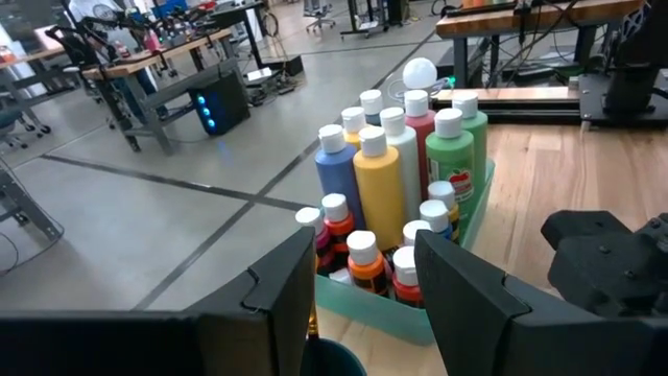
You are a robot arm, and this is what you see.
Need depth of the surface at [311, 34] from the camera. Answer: 594.6 centimeters
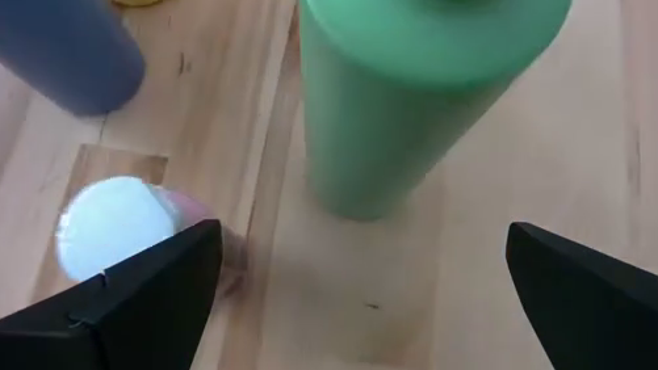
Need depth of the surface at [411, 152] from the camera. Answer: 10.7 centimeters
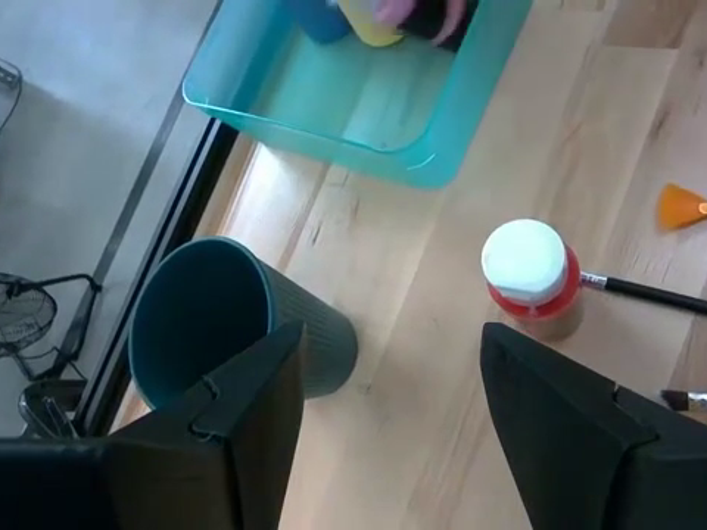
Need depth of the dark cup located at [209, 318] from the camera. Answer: 24.5 centimeters
